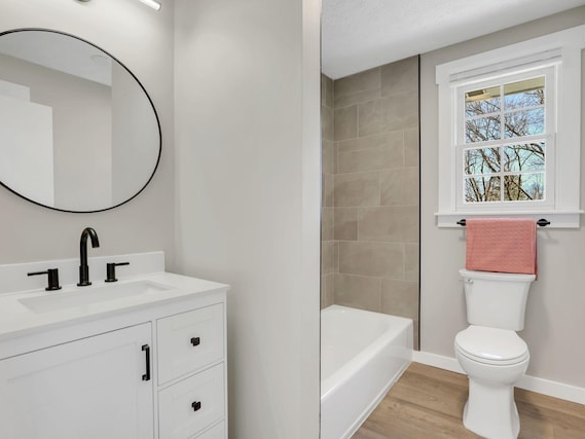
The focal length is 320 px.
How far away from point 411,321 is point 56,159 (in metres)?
2.64

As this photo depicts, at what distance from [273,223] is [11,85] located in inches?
46.4

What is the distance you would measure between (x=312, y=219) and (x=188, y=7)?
1.37 metres

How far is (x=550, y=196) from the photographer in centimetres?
220

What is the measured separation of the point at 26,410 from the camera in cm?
83

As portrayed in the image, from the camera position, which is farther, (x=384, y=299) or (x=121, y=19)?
(x=384, y=299)

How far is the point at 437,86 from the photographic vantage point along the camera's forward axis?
8.40ft

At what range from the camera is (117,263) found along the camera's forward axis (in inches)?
60.1

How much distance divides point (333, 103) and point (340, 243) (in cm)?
135

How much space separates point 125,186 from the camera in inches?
62.4

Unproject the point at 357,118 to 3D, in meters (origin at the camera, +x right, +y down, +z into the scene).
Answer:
(0.59, -0.92, 2.94)

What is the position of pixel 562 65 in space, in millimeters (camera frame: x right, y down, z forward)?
(1758, -1003, 2111)

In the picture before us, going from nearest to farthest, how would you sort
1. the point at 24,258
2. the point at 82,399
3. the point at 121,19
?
the point at 82,399 → the point at 24,258 → the point at 121,19

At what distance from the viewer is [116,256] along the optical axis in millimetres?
1538

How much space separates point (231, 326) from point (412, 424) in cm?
126

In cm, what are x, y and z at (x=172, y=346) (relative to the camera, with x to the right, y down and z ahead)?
(-44, 47, 116)

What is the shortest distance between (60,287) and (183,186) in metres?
0.74

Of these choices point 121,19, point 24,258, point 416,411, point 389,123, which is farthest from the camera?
point 389,123

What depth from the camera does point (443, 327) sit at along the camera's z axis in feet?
8.43

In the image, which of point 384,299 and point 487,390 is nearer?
point 487,390

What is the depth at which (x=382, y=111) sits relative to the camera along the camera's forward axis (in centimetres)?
280

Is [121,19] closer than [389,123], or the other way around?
[121,19]

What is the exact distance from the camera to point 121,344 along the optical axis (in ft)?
3.35
